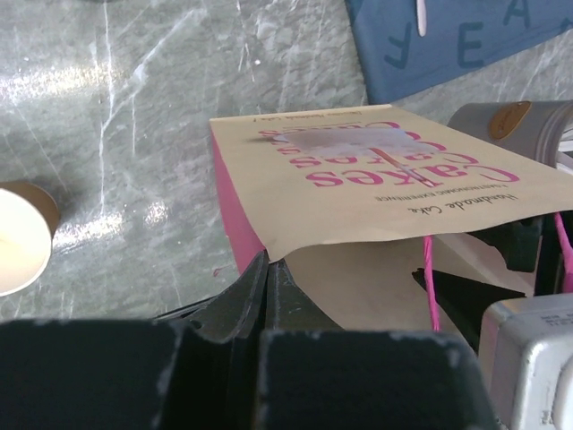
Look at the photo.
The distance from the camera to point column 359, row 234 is 0.15 meters.
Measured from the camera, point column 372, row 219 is 0.16 meters away.
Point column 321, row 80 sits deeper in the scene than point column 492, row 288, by 0.16 meters.
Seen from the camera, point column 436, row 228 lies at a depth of 0.15 meters.
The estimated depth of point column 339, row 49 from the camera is 0.41 meters.
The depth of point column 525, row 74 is 0.52 meters.
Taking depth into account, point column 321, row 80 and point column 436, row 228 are 0.31 meters apart.
